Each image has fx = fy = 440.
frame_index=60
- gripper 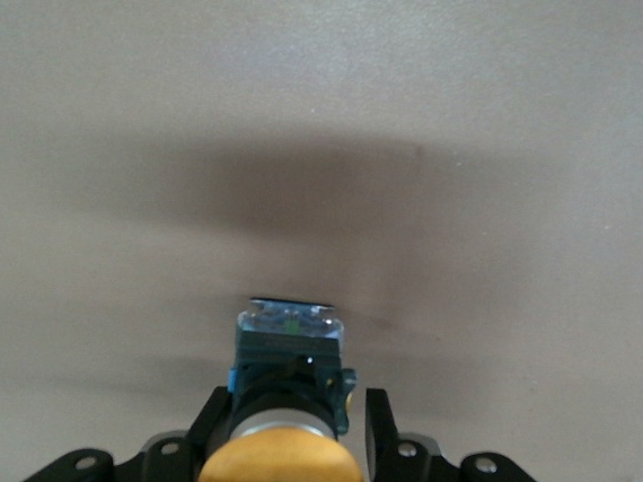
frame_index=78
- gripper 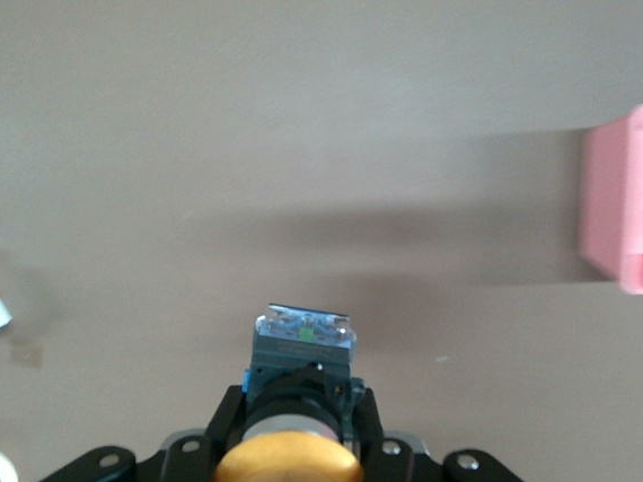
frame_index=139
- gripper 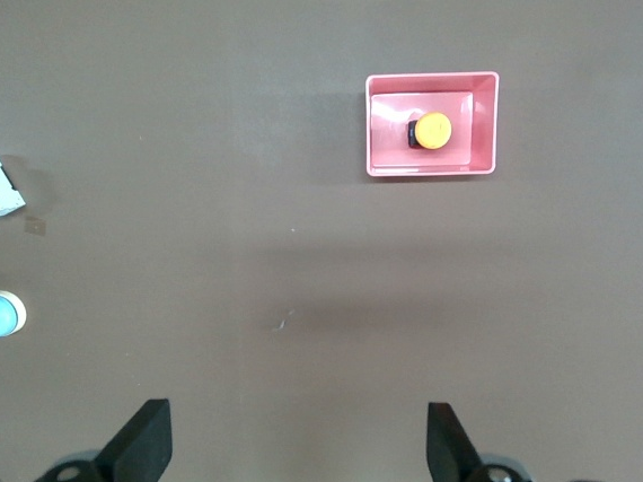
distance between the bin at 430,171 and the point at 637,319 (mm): 361
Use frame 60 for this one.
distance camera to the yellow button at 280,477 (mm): 89
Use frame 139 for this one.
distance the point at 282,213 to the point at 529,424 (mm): 464
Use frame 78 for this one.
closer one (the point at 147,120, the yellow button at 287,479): yellow button at 287,479
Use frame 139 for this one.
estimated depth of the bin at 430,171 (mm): 521
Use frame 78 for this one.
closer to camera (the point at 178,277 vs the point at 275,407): point at 275,407
